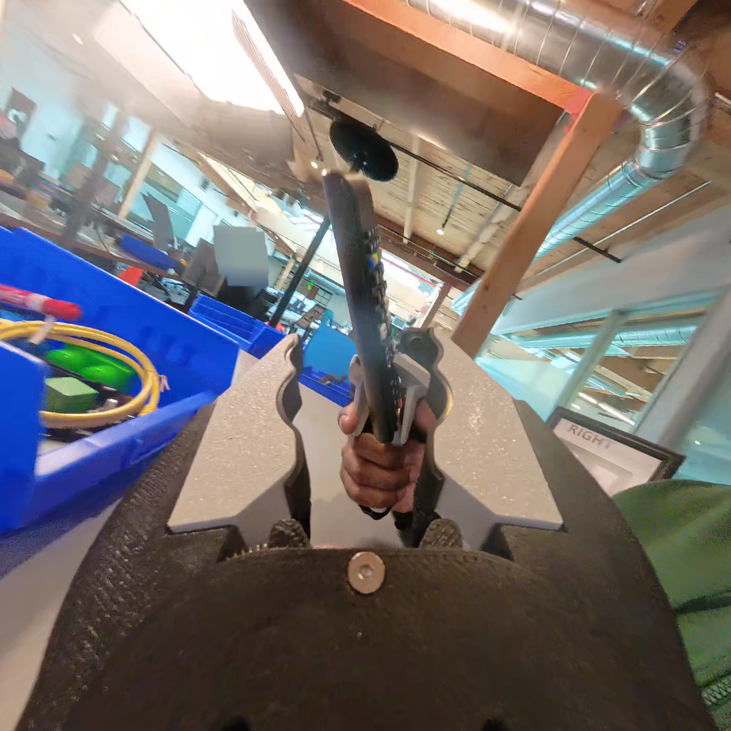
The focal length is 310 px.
Along the optical axis, the remote at (366, 316) is offset behind point (193, 471) by 0.3 feet.
Point (30, 112) lies at roughly 13.2 feet from the camera.
The z-distance from the camera to point (326, 97) is 11.2 feet.
When point (713, 325) and point (382, 311) are compared by distance to the camera, the closer is point (382, 311).
Looking at point (347, 62) and point (139, 224), the one further back is point (139, 224).
As the crow flies, point (139, 224) to the remote at (366, 316) is 19.2 feet.
